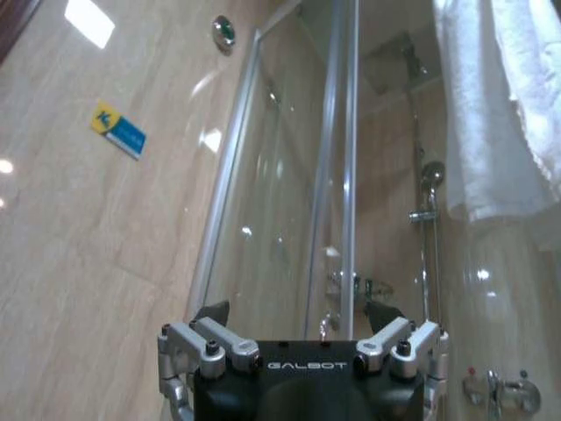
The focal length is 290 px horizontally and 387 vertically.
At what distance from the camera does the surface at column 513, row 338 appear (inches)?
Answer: 39.4 inches.
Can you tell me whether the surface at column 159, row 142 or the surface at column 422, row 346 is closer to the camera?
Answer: The surface at column 422, row 346.
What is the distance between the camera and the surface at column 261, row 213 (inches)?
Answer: 31.8 inches.
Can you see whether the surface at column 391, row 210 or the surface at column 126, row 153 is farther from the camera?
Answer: The surface at column 391, row 210.
